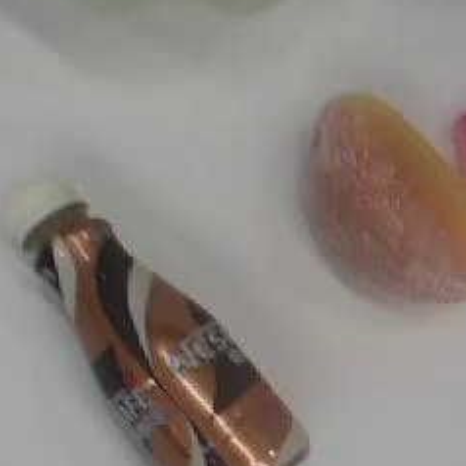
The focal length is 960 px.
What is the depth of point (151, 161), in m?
0.46
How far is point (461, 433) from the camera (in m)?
0.47
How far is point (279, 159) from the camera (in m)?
0.48
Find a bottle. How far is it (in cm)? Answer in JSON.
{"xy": [165, 371], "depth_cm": 38.0}
